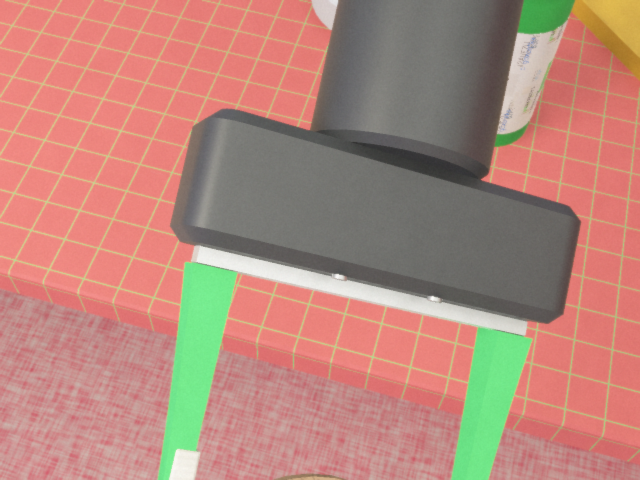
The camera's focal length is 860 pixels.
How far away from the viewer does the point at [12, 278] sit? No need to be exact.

approximately 56cm

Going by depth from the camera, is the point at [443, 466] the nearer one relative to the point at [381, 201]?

no

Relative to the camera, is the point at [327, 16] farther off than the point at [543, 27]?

yes

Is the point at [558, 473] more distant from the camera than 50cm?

yes

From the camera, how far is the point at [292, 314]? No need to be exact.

approximately 55cm

